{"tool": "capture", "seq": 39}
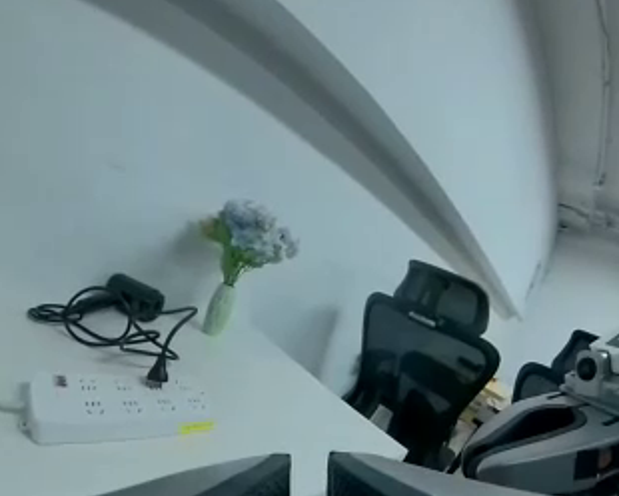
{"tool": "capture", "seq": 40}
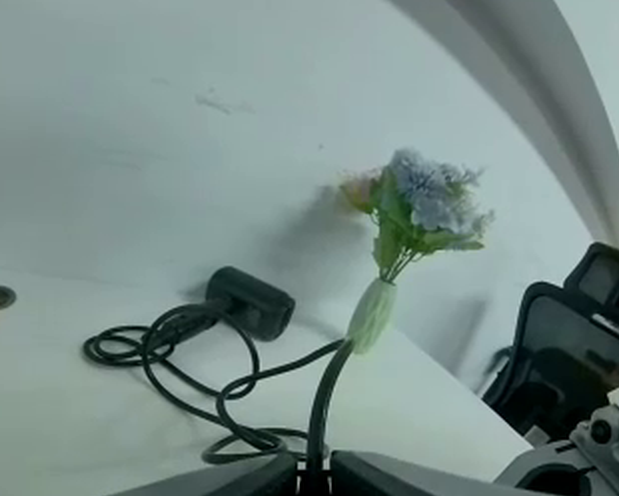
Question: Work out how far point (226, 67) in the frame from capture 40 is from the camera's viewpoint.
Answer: Along the camera's viewing axis, point (226, 67) in the frame from capture 40 is 40.8 centimetres out.

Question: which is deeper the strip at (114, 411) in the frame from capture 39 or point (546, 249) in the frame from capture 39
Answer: Between the strip at (114, 411) in the frame from capture 39 and point (546, 249) in the frame from capture 39, the more distant from the lens is point (546, 249) in the frame from capture 39.

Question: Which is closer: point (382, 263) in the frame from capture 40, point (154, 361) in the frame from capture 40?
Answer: Looking at point (382, 263) in the frame from capture 40 and point (154, 361) in the frame from capture 40, what sits nearer the lens is point (154, 361) in the frame from capture 40.

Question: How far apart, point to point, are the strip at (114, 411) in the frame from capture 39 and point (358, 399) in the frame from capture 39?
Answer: A string stretched from the strip at (114, 411) in the frame from capture 39 to point (358, 399) in the frame from capture 39 would measure 102.9 centimetres.

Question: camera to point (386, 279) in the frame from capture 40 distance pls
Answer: The camera's distance to point (386, 279) in the frame from capture 40 comes out to 46.8 centimetres.

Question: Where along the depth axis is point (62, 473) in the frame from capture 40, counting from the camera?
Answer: Along the camera's viewing axis, point (62, 473) in the frame from capture 40 is 14.0 centimetres out.

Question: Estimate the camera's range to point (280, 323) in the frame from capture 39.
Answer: Measured from the camera, point (280, 323) in the frame from capture 39 is 102.8 centimetres away.

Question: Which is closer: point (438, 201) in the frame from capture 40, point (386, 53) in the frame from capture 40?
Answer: When point (438, 201) in the frame from capture 40 and point (386, 53) in the frame from capture 40 are compared by distance to the camera, the closer is point (438, 201) in the frame from capture 40.

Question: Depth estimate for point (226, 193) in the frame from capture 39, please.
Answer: Point (226, 193) in the frame from capture 39 has a depth from the camera of 80.5 centimetres.

